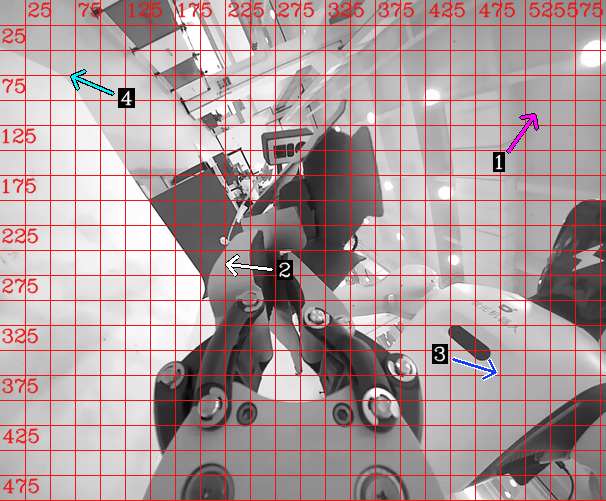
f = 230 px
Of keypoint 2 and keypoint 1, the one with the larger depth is keypoint 1.
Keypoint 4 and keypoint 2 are 276.8 centimeters apart.
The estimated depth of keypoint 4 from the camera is 163.5 centimeters.
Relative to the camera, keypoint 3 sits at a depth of 29.4 centimeters.
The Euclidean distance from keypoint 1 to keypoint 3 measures 372.7 centimeters.
